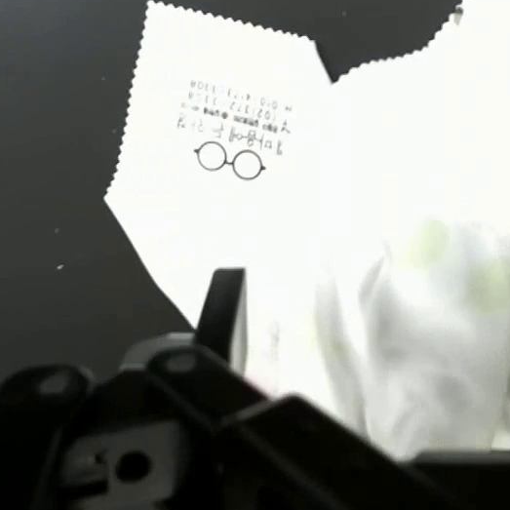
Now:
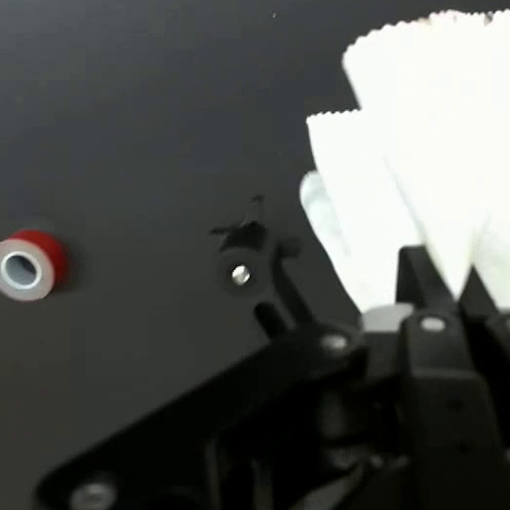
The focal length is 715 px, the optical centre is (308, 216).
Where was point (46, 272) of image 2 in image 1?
out of view
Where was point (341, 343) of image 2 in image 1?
on the gripper
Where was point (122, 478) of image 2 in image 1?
on the gripper
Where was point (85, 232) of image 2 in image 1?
out of view
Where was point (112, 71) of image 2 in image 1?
out of view
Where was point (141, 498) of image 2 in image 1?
on the gripper
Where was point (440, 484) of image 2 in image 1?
on the gripper
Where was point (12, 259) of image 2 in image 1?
out of view
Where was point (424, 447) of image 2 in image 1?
on the gripper
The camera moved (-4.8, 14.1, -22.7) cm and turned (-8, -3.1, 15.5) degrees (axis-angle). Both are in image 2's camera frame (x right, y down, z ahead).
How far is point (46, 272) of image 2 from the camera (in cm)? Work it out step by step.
Match in image 1: out of view, so can't triangulate
Estimated depth ≈ 54.3 cm
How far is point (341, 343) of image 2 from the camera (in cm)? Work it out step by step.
Match in image 1: it moves with the camera, so can't triangulate
Estimated depth ≈ 12.1 cm
